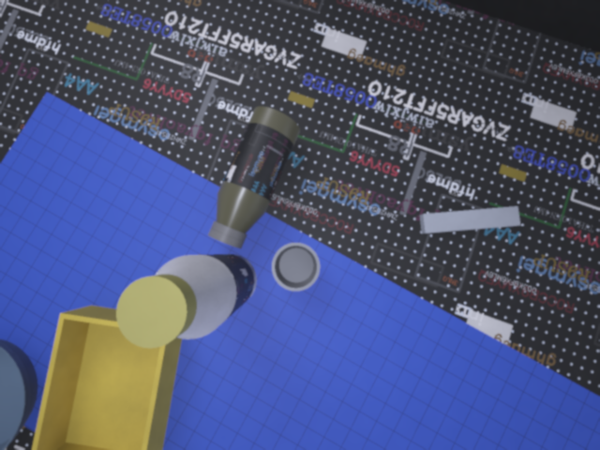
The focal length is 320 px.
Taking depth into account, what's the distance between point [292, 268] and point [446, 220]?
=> 144 millimetres.
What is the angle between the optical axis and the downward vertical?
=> 5°.
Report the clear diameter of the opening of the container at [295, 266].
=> 34 millimetres.
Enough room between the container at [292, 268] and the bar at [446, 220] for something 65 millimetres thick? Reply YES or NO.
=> YES.
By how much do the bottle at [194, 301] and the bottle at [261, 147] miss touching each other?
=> 7 millimetres.
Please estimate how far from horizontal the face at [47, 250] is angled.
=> 0°.
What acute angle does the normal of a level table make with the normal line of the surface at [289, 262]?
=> 0°.
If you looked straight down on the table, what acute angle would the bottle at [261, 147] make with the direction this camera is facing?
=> 24°.
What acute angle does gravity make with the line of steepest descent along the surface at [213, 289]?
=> 19°.
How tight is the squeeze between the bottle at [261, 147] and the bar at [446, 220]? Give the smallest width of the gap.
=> 129 millimetres.
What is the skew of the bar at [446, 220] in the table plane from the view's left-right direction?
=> 5°.
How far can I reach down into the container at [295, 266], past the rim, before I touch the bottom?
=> 28 millimetres.
